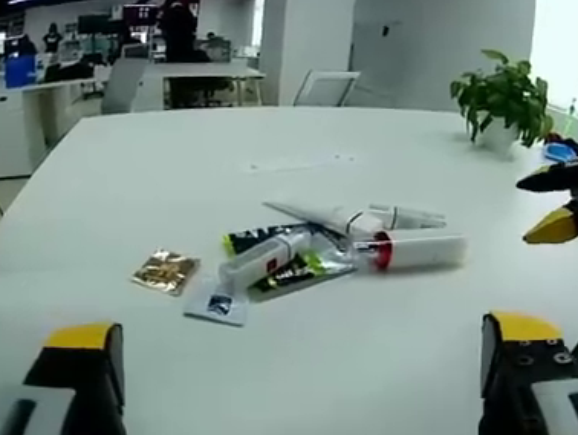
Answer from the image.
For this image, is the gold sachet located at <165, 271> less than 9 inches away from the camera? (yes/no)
no
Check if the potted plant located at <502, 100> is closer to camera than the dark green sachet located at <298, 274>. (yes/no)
no
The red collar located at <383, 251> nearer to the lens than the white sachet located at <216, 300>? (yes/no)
no
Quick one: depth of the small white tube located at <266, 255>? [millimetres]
~352 millimetres
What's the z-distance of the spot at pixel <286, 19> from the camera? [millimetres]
~2509 millimetres
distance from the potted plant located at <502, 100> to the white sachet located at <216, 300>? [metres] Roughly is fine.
~0.98 metres
